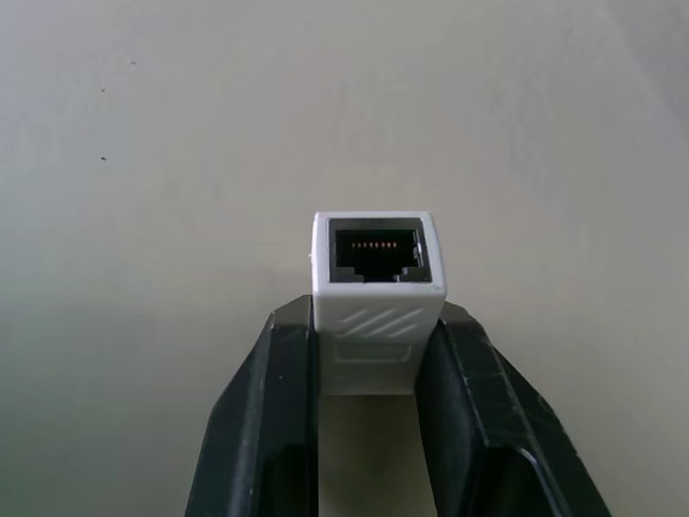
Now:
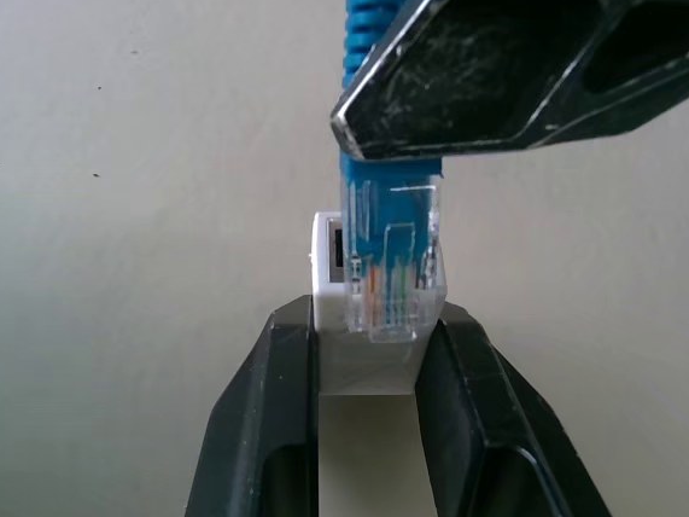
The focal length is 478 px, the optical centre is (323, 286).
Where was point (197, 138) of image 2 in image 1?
[196, 126]
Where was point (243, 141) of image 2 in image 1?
[238, 127]
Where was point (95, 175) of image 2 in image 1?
[105, 160]
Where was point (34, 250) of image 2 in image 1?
[51, 223]
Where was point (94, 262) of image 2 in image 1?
[109, 230]
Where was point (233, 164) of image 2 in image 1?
[231, 145]
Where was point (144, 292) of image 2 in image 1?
[157, 251]
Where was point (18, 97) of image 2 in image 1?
[29, 101]
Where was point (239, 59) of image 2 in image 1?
[228, 64]
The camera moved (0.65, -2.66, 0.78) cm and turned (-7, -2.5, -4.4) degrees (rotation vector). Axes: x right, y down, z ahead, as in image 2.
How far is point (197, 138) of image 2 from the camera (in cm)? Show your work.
Same point in image 1: (196, 126)
Lens distortion: small
Corrected for the turn = (196, 126) rotated by (7, 2.5, 4.4) degrees = (228, 51)
Disparity in y = 51 - 138 = -87 px
Pixels from centre = 51 - 286 = -235 px
Depth = (focal length · move down - pixels from centre · move ahead) / disparity = (478 · (-2.66) - (-235) · 0.78) / (-87) = (-1271.48 - (-183.3)) / (-87) = -1088.18 / (-87) = 12.5 cm
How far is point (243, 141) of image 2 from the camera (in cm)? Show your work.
Same point in image 1: (238, 127)
Lens distortion: small
Corrected for the turn = (238, 127) rotated by (7, 2.5, 4.4) degrees = (271, 55)
Disparity in y = 55 - 141 = -86 px
Pixels from centre = 55 - 286 = -231 px
Depth = (focal length · move down - pixels from centre · move ahead) / disparity = (478 · (-2.66) - (-231) · 0.78) / (-86) = (-1271.48 - (-180.18)) / (-86) = -1091.3 / (-86) = 12.7 cm
